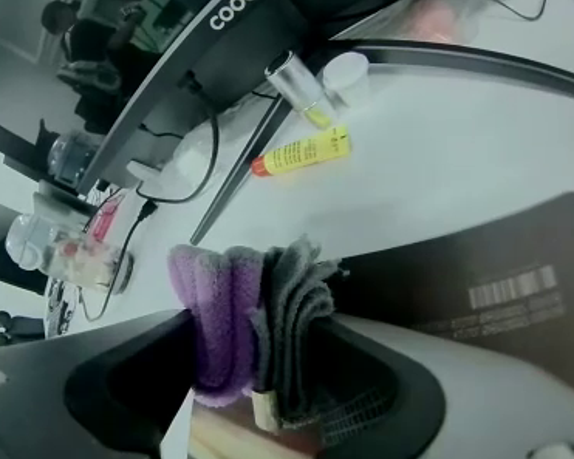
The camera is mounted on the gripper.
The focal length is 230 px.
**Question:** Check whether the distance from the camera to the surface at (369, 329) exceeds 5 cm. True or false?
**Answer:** true

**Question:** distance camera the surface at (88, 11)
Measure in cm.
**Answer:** It's 6.4 cm away.

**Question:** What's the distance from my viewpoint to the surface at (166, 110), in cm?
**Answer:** Looks like 18.0 cm.

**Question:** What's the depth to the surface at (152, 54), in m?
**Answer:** Its depth is about 0.099 m.

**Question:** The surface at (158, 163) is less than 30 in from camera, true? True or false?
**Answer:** true

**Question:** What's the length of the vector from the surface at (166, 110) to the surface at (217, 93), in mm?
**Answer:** 61 mm

